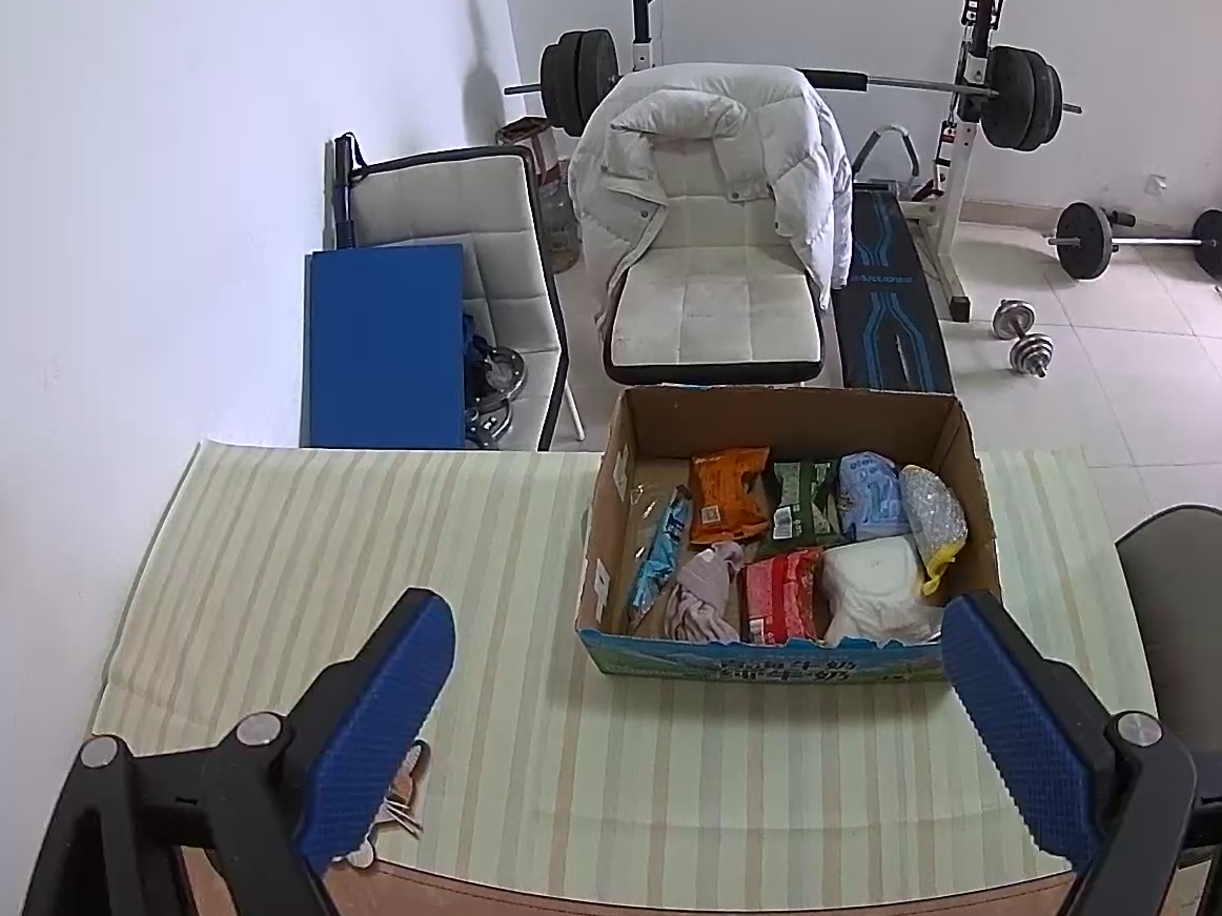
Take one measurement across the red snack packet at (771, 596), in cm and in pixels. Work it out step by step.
True span ≈ 6.0 cm
Opposite edges: (745, 596), (813, 596)
Span in pixels = 813 − 745 = 68 px
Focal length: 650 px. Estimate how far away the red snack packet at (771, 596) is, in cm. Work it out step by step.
Distance from the camera = focal length × true span / span in pixels = 650 × 6.0 / 68 = 57.4 cm
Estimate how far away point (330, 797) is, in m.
0.065
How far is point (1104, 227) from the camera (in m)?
1.872
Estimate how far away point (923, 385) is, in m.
1.575
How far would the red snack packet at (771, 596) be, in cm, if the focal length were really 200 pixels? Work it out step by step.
Distance from the camera = focal length × true span / span in pixels = 200 × 6.0 / 68 = 17.6 cm
